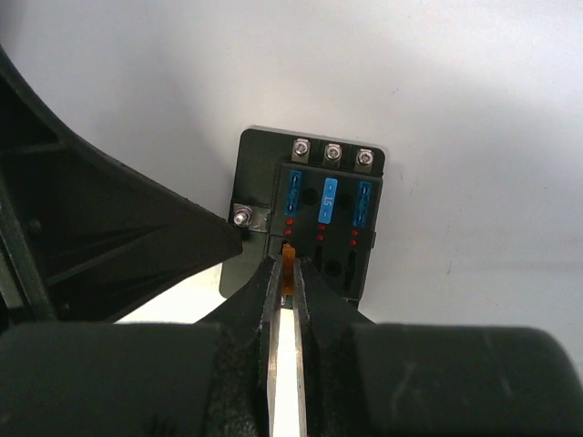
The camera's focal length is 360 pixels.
How far is pixel column 116, row 309 from where the picture was taken?
Options: 26cm | 12cm
Answer: 12cm
Find the depth of pixel column 70, row 16.
Options: 9cm | 18cm
Answer: 18cm
Determine the distance from pixel column 279, row 381 to pixel column 403, row 227.
Options: 33cm | 19cm | 6cm | 10cm
Answer: 10cm
By how much does the camera's distance to pixel column 279, row 381 exceed its distance to pixel column 285, row 210?
Options: 6cm | 1cm | 3cm
Answer: 3cm
Which is nearer to the camera, would you say: pixel column 7, row 289 or pixel column 414, row 99?
Options: pixel column 414, row 99 | pixel column 7, row 289
Answer: pixel column 7, row 289
